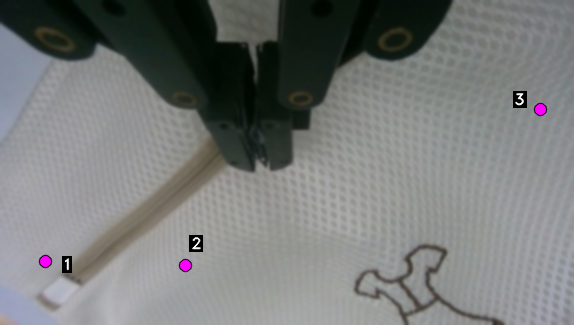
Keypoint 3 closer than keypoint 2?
Yes.
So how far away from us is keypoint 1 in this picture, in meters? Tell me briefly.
Keypoint 1 sits about 0.176m away.
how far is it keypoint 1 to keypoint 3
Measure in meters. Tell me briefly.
Approximately 0.261m.
